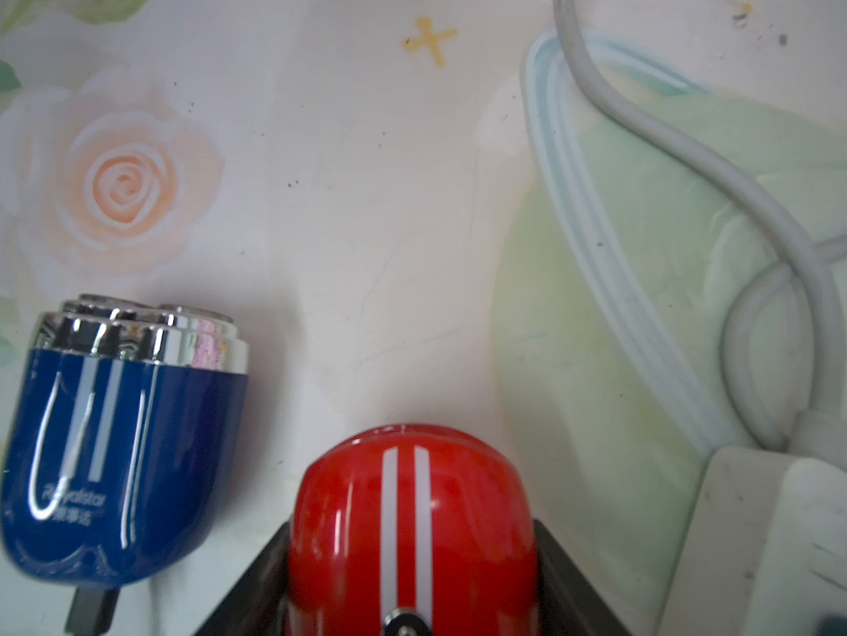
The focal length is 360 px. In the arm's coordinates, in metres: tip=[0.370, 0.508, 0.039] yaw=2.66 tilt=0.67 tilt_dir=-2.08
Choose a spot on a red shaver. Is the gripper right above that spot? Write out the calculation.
Red shaver: pixel (408, 512)
Where the gripper would land: (413, 536)
Error right in the image ~ -0.002 m
Error up in the image ~ 0.012 m
Image right, in the arm's axes = (cos(yaw), sin(yaw)) = (cos(2.66), sin(2.66)) = (-0.886, 0.463)
Image up, in the arm's axes = (-sin(yaw), cos(yaw)) = (-0.463, -0.886)
Move = error right * image right + error up * image up = -0.002 * (-0.886, 0.463) + 0.012 * (-0.463, -0.886) = (-0.004, -0.012) m
New position = tip + move = (0.370, 0.508) + (-0.004, -0.012) = (0.366, 0.496) m
Distance to move = sqrt((-0.004)**2 + (-0.012)**2) = 0.013 m
Lined up (within 0.02 m)? 0.013 < 0.02, so yes
